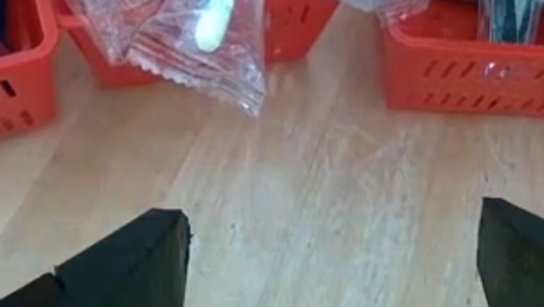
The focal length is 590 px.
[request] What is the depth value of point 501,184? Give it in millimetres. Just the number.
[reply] 238
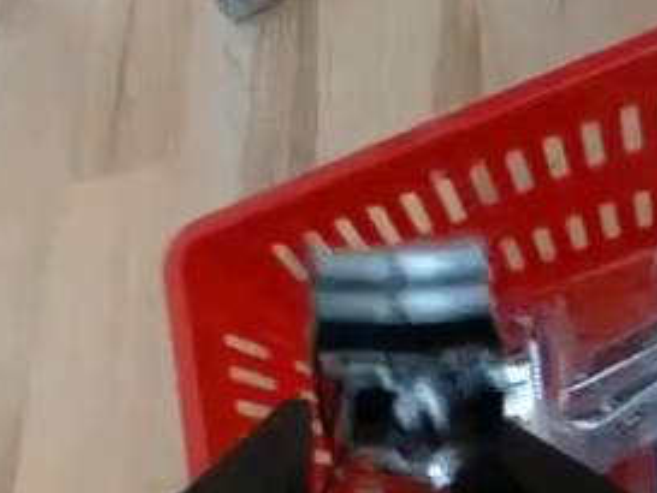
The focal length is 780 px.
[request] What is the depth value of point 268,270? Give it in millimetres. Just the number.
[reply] 161
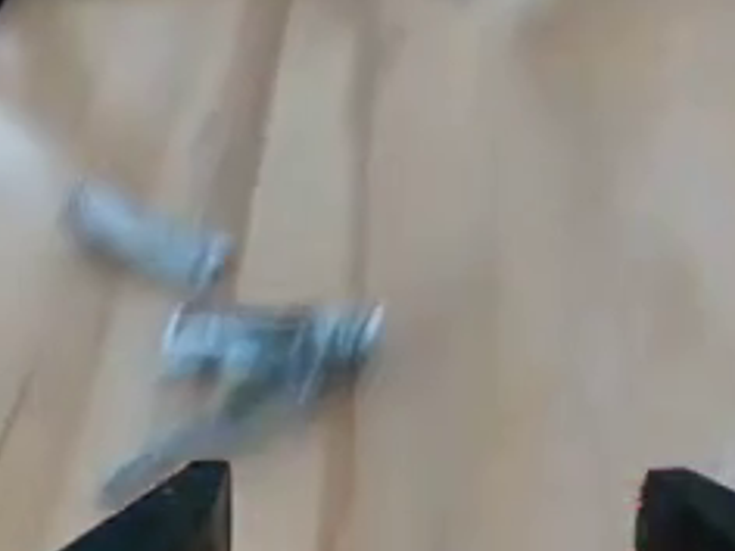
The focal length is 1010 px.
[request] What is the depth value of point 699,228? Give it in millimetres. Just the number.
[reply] 352
